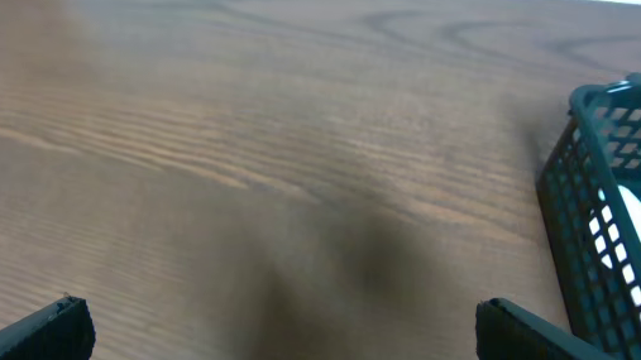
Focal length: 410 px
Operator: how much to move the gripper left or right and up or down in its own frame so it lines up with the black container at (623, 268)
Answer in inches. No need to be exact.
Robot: 7 inches right; 3 inches down
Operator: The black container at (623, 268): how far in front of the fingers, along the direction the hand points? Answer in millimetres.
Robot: 103 millimetres
